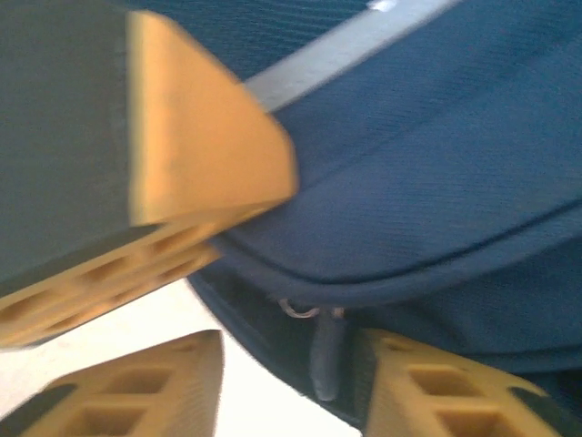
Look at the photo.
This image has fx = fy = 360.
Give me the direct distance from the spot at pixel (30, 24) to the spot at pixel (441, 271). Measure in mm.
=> 78 mm
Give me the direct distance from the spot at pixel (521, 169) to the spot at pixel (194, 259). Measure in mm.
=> 70 mm
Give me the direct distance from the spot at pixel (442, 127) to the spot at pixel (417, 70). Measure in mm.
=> 14 mm
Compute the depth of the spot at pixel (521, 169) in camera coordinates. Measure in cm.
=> 6.7 cm
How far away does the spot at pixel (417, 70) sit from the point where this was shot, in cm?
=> 7.7 cm
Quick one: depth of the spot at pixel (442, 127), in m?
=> 0.074 m
